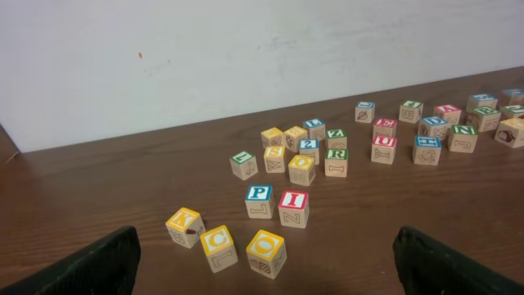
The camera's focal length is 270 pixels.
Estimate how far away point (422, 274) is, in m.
0.075
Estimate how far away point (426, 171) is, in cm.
36.5
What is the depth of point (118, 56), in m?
0.543
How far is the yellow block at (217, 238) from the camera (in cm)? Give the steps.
Actual span ~ 2.9 cm
Edge pixels: (203, 245), (229, 233)
Span in pixels = sqrt((229 - 203)**2 + (245 - 233)**2) = 29 px
Distance = focal length * actual span / span in pixels = 270 * 2.9 / 29 = 27.0 cm
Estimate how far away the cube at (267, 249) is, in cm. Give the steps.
Actual span ~ 4.2 cm
Edge pixels: (257, 272), (275, 234)
Span in pixels = sqrt((275 - 257)**2 + (272 - 234)**2) = 42 px
Distance = focal length * actual span / span in pixels = 270 * 4.2 / 42 = 27.0 cm
